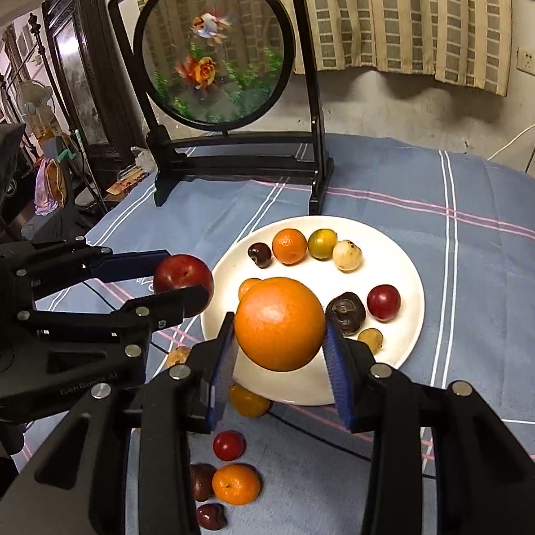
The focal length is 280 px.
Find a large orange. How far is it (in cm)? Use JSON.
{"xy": [279, 316], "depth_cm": 9.6}
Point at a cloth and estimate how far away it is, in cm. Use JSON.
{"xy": [476, 226], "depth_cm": 34.0}
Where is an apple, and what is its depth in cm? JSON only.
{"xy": [383, 299], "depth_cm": 27.5}
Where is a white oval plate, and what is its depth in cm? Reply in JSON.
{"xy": [386, 265], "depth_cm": 32.9}
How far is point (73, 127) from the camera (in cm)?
139.7
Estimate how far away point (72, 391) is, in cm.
6.8
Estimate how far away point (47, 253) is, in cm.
12.4
